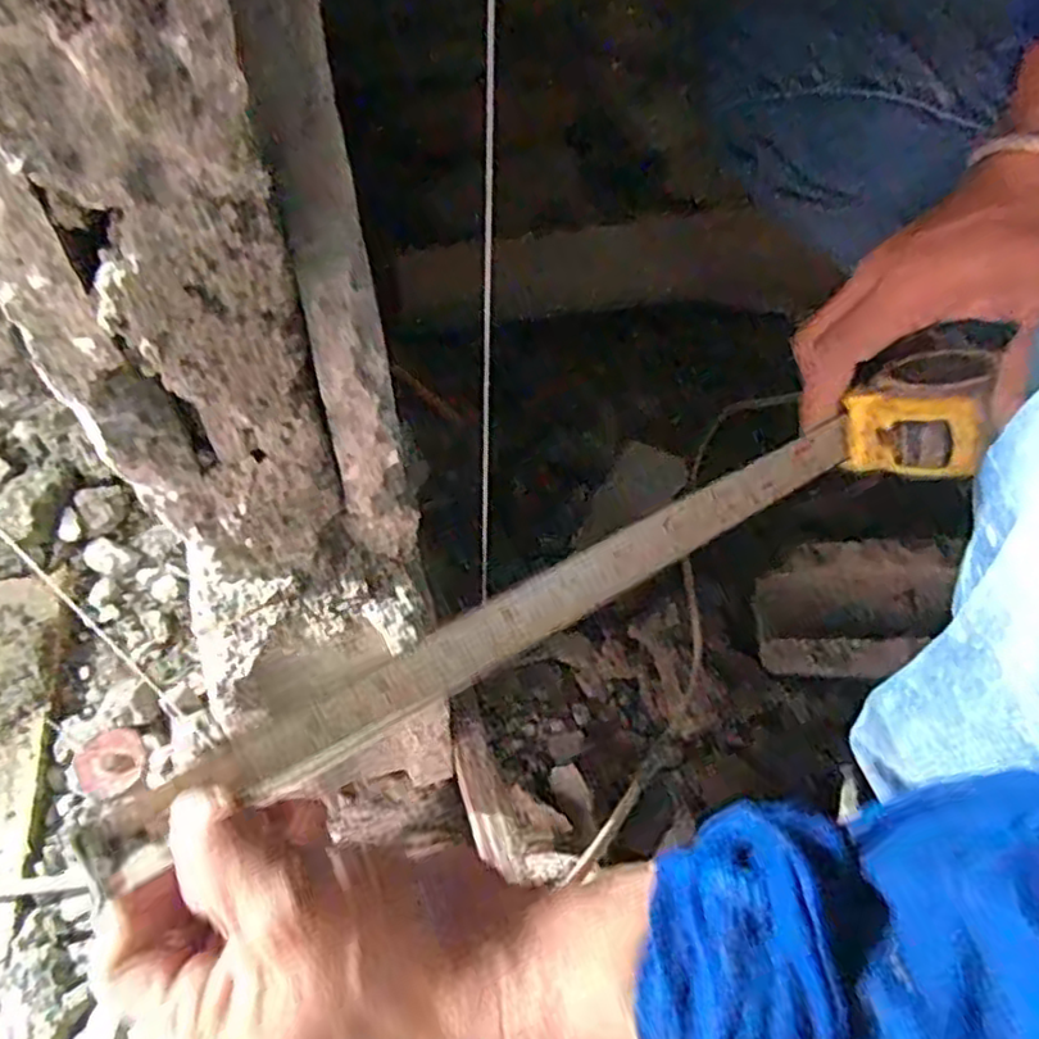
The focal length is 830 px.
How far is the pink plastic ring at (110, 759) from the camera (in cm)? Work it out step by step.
Edges: (71, 763), (147, 763)
Real size ≈ 4.1 cm
Size in the image = 147 − 71 = 76 px
Depth = focal length × real size / size in the image = 830 × 4.1 / 76 = 44.8 cm
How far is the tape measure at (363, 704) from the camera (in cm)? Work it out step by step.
Edges: (75, 838), (992, 389)
Real size ≈ 36.7 cm
Size in the image = √((992 − 75)² + (838 − 389)²) = 1021 px
Depth = focal length × real size / size in the image = 830 × 36.7 / 1021 = 29.8 cm
